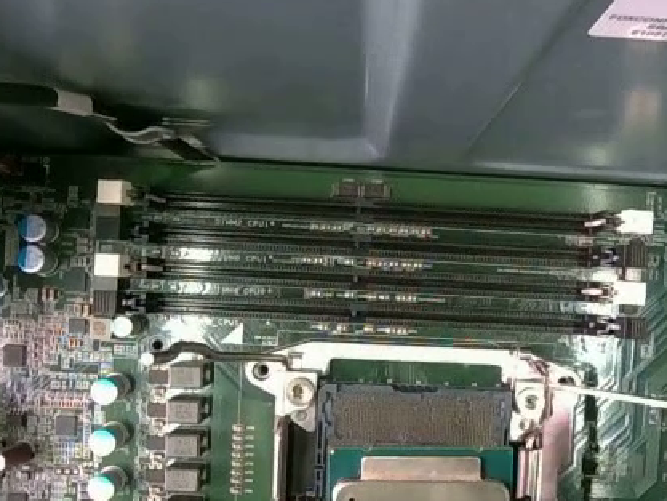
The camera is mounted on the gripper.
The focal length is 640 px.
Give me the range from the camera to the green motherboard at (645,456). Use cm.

18.9

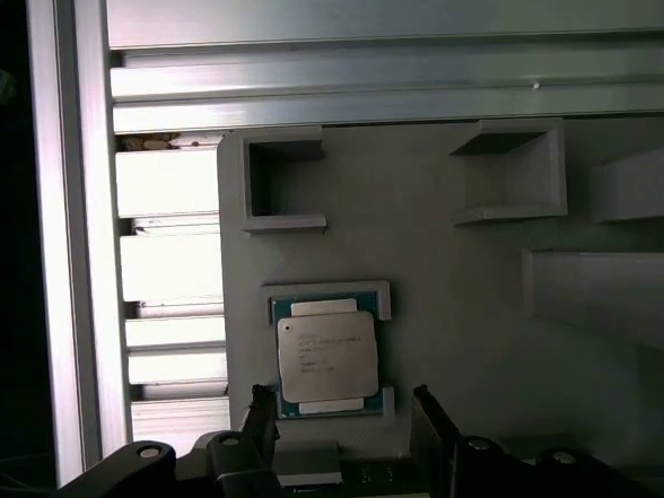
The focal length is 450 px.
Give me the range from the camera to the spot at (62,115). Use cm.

20.7

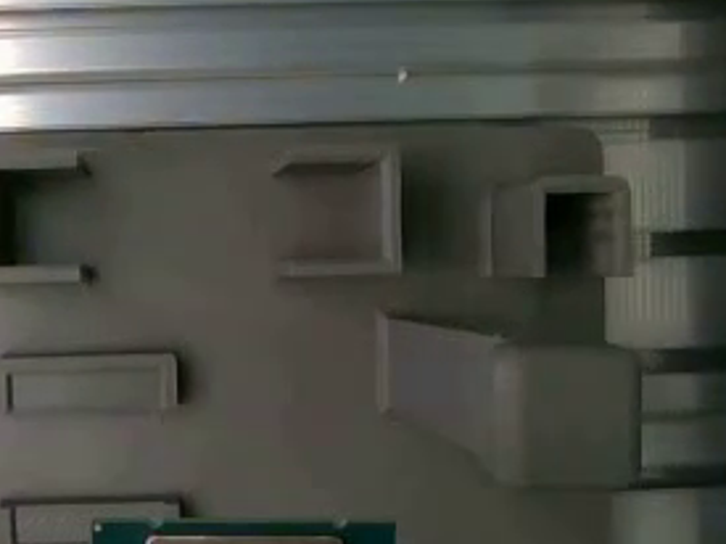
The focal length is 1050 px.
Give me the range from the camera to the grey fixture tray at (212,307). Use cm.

33.7

